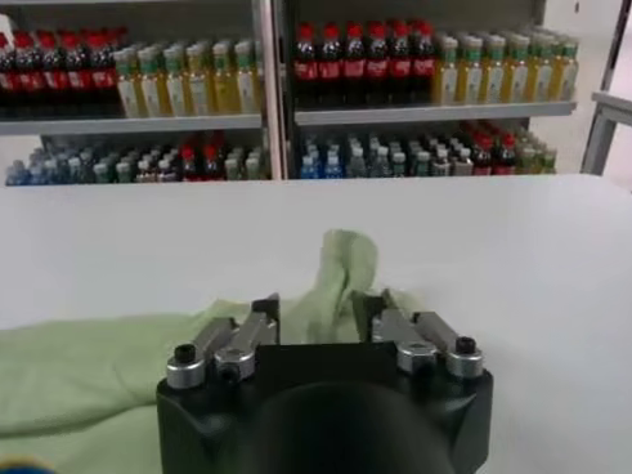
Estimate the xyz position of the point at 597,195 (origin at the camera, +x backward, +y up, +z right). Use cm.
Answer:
(-48.7, 4.9, 33.3)

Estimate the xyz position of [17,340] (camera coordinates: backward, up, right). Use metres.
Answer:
(-0.299, -0.073, -0.210)

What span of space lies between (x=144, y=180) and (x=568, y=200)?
4.097 feet

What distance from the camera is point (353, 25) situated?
50.58 inches

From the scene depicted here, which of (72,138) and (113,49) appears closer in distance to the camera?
(113,49)

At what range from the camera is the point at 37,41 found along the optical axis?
4.187 feet

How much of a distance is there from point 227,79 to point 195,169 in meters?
0.30

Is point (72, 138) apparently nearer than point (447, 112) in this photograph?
No

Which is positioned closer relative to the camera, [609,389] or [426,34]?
[609,389]

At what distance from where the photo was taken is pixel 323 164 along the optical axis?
1431 millimetres

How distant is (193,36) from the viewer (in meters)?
1.48

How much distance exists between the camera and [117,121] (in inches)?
50.88

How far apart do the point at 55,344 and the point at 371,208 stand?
325 millimetres

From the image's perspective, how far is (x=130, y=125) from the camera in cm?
130.5

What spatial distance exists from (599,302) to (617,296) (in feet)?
0.06

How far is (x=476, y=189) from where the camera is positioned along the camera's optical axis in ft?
1.69

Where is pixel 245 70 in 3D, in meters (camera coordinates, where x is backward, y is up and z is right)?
(-1.274, 0.502, -0.213)

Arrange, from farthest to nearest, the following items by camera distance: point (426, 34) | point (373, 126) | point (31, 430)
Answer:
1. point (373, 126)
2. point (426, 34)
3. point (31, 430)

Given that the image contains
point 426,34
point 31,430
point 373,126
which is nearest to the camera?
point 31,430

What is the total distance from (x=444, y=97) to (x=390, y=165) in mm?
265

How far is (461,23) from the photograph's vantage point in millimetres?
1479

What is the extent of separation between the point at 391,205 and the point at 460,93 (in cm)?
97.2

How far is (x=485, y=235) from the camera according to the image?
41.4 cm
